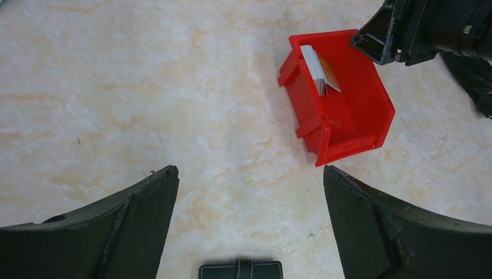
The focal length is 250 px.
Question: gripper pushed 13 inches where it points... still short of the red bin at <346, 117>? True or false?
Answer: false

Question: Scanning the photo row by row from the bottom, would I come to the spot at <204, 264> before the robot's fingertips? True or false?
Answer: True.

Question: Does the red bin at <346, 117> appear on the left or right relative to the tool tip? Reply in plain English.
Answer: The side of the gripper that the red bin at <346, 117> is on is the right.

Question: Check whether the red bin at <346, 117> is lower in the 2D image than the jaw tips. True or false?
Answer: False.

